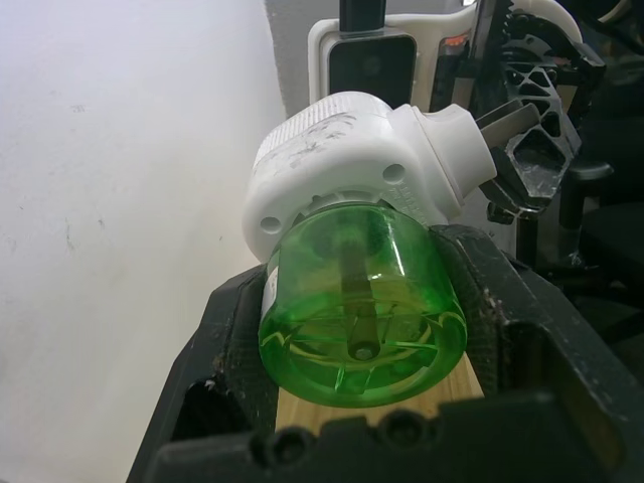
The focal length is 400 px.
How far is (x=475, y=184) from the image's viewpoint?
0.104 m

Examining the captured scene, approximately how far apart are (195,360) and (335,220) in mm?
41

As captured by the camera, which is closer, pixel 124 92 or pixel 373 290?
pixel 373 290

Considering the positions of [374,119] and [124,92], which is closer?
[374,119]

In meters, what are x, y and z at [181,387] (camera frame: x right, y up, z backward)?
(-0.023, -0.024, -0.063)

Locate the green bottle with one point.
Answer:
(362,313)

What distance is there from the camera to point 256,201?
99mm

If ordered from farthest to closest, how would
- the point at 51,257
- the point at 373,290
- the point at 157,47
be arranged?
the point at 157,47 → the point at 51,257 → the point at 373,290

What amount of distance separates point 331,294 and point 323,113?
0.054 m

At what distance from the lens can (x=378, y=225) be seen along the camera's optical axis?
86mm

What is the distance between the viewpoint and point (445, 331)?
0.077 metres

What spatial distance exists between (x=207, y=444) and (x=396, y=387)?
0.044 meters

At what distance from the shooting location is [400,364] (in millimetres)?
86

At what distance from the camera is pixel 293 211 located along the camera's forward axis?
10.0 centimetres

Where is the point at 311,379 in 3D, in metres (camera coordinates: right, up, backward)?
(-0.003, -0.030, -0.084)

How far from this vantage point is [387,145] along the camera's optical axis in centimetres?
9.2

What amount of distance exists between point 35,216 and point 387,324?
29.4cm

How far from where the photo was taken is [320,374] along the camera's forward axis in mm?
84
